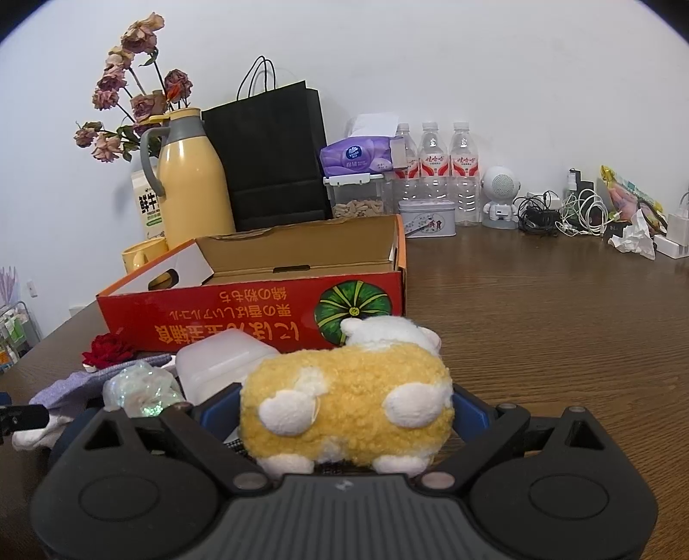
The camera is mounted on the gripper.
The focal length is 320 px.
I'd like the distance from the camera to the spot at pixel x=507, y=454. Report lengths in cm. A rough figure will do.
7
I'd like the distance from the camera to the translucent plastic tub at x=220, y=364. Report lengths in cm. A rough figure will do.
18
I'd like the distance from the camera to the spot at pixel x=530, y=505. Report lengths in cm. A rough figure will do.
4
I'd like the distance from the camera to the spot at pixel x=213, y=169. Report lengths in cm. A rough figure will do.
50
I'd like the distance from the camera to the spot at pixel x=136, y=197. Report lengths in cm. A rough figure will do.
56
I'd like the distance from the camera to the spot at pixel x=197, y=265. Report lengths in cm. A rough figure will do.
47
